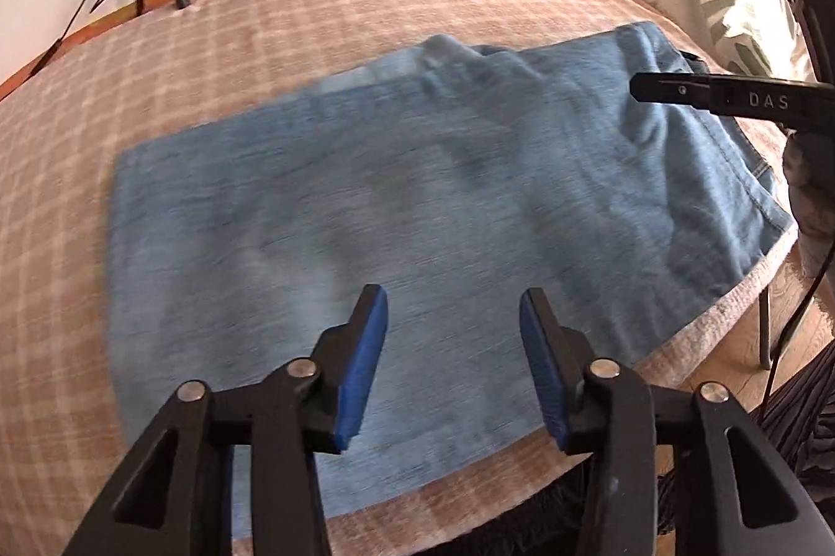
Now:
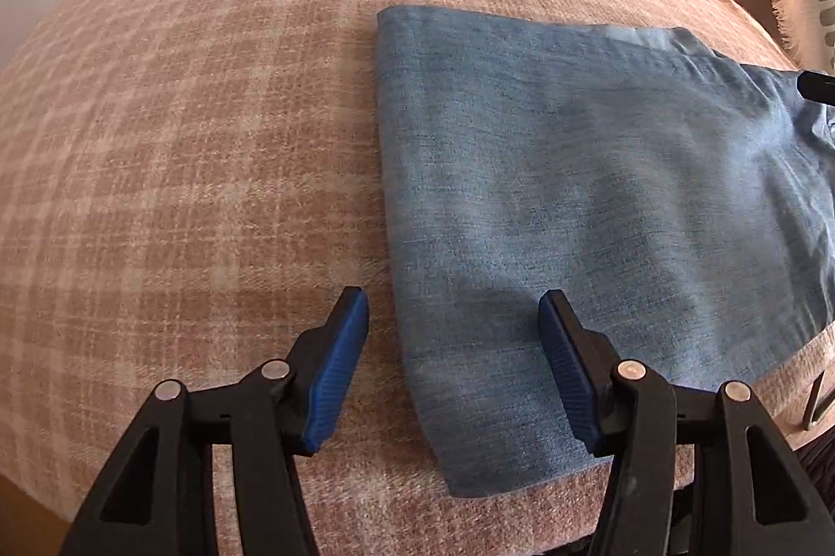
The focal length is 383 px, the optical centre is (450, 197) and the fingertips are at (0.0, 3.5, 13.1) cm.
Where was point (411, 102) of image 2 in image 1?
[116, 261]
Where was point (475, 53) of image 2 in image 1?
[165, 186]
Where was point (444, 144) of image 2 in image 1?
[130, 294]
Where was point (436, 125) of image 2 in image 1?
[127, 278]
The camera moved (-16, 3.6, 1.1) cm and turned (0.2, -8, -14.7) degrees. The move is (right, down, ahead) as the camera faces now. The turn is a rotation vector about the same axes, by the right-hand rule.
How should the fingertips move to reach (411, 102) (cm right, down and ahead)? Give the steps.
Same point in image 1: (116, 261)
Lens distortion: too large to triangulate
Depth ~ 17.9 cm
Right of the camera = (x - centre x) * depth / focal length = (411 - 450) * 17.9 / 383 = -1.8 cm
Down from the camera = (y - centre y) * depth / focal length = (102 - 197) * 17.9 / 383 = -4.4 cm
From the fingertips = (right, down, depth) - fingertips = (-1.8, -4.4, 17.9) - (0.0, 3.5, 13.1) = (-1.8, -7.9, 4.8) cm
Between the fingers? no
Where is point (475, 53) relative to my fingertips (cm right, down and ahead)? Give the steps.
Same point in image 1: (165, 186)
Lens distortion: too large to triangulate
Depth ~ 20.8 cm
Right of the camera ~ 1.5 cm
Down from the camera ~ -8.3 cm
From the fingertips = (right, down, depth) - fingertips = (1.5, -8.3, 20.8) - (0.0, 3.5, 13.1) = (1.5, -11.8, 7.7) cm
Between the fingers? no
